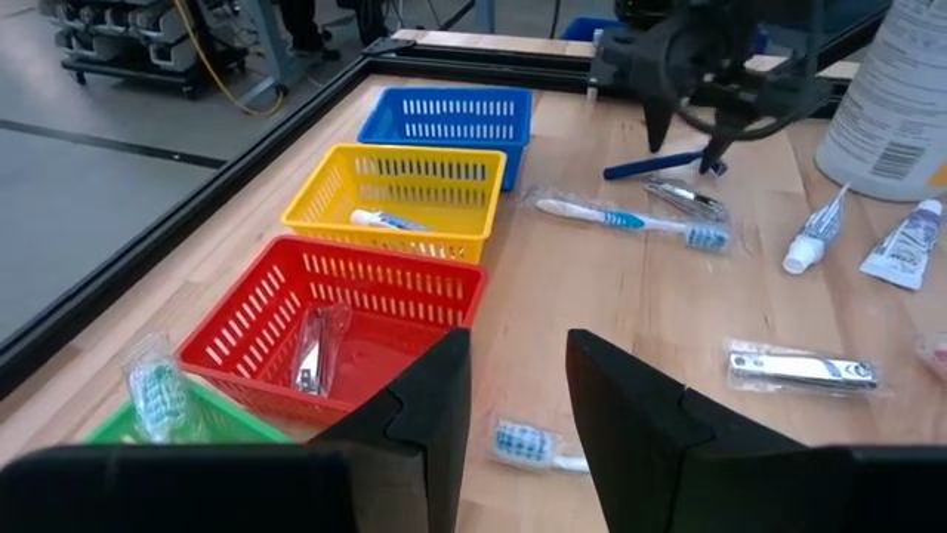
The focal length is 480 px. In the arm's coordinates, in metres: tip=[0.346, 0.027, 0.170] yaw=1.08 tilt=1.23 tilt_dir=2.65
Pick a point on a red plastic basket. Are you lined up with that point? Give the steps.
Red plastic basket: pixel (409, 293)
Going straight down, the gripper lands: below the picture
Offset right in the picture ≈ -0.058 m
Offset up in the picture ≈ 0.168 m
Picture right, in the arm's axes = (cos(yaw), sin(yaw)) = (cos(1.08), sin(1.08)) = (0.471, 0.882)
Picture up, in the arm's axes = (-sin(yaw), cos(yaw)) = (-0.882, 0.471)
Move = offset right · picture right + offset up · picture up = -0.058 · (0.471, 0.882) + 0.168 · (-0.882, 0.471) = (-0.175, 0.028) m
New position = tip + move = (0.346, 0.027) + (-0.175, 0.028) = (0.171, 0.055) m
Length of the move = √((-0.175)² + 0.028²) = 0.177 m
Lined up (within 0.02 m)? 0.177 ≥ 0.02, so no
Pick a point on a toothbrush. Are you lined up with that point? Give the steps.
Toothbrush: pixel (705, 236)
Going straight down, the gripper lands: below the picture
Offset right in the picture ≈ 0.171 m
Offset up in the picture ≈ 0.241 m
Picture right, in the arm's axes = (cos(yaw), sin(yaw)) = (cos(1.08), sin(1.08)) = (0.471, 0.882)
Picture up, in the arm's axes = (-sin(yaw), cos(yaw)) = (-0.882, 0.471)
Move = offset right · picture right + offset up · picture up = 0.171 · (0.471, 0.882) + 0.241 · (-0.882, 0.471) = (-0.132, 0.264) m
New position = tip + move = (0.346, 0.027) + (-0.132, 0.264) = (0.214, 0.291) m
Length of the move = √((-0.132)² + 0.264²) = 0.295 m
Lined up (within 0.02 m)? 0.295 ≥ 0.02, so no
